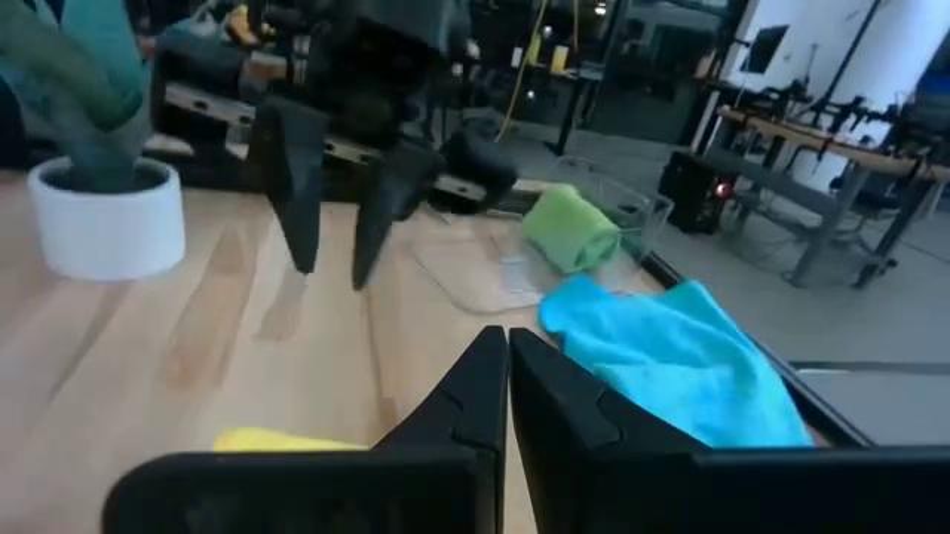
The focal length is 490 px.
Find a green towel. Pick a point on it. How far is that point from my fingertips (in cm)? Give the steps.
Where the fingertips would meet: at (520, 347), depth ~ 10.9 cm
Green towel: at (569, 229), depth ~ 52.7 cm
Forward = object depth - fingertip depth = 52.7 - 10.9 = 41.8 cm
Right of the fingertips ~ 9.4 cm
Down from the fingertips ~ -5.7 cm
Total distance = sqrt(forward**2 + right**2 + down**2) = sqrt(41.8**2 + 9.4**2 + (-5.7)**2) = 43.2 cm
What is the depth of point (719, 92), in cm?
390.3
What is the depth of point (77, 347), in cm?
31.7
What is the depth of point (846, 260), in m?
3.236
